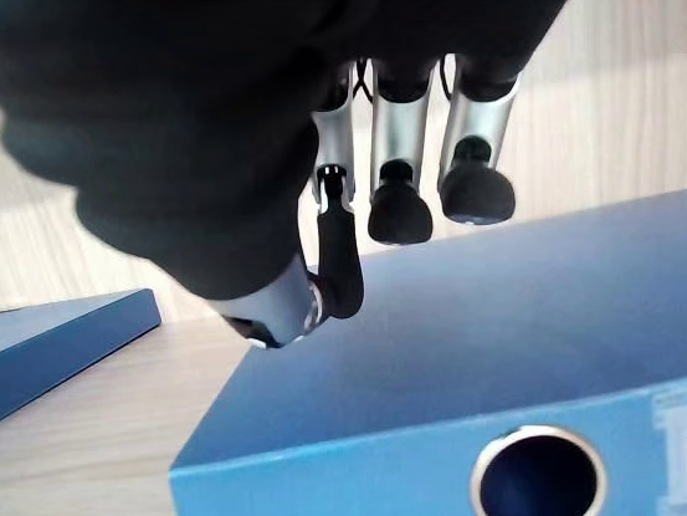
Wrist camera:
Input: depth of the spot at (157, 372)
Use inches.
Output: 9.7
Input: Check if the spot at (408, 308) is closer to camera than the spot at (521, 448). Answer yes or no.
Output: no
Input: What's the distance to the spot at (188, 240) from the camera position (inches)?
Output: 2.4
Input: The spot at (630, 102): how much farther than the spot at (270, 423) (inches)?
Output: 8.3
